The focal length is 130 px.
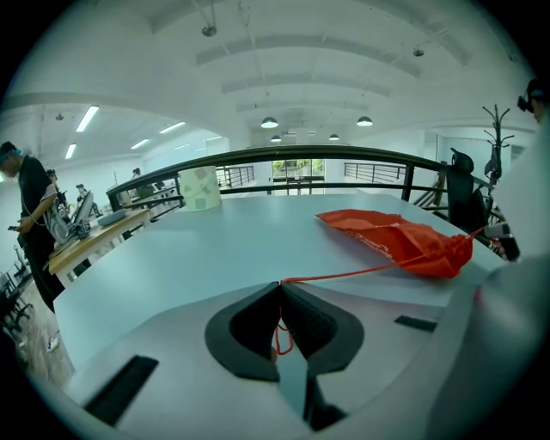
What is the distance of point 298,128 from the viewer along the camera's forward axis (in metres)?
4.970

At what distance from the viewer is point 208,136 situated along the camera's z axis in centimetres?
409.5

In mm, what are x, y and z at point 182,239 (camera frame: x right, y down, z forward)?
(-253, 58, 304)

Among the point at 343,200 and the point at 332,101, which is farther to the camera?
the point at 332,101

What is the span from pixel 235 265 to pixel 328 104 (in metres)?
5.759

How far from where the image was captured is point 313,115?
4.323 m

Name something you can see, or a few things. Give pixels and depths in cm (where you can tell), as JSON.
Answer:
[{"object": "cluttered desk", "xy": [95, 236]}, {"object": "person", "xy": [34, 216]}, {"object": "black railing", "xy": [344, 157], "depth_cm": 66.8}]

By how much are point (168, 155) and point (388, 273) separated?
22.470ft

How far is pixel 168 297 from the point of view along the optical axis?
5.64 inches

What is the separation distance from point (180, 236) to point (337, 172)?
6601mm

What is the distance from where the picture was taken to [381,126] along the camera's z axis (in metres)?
3.223

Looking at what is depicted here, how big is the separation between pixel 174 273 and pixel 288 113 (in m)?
5.837

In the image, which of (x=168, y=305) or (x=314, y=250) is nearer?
(x=168, y=305)

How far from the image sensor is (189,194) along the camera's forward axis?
499 mm

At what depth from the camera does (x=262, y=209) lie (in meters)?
0.485

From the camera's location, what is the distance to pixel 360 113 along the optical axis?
3.759 metres

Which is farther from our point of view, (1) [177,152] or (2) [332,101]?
(1) [177,152]

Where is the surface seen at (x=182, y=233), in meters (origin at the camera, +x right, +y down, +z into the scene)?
(-0.277, 0.046, 0.334)
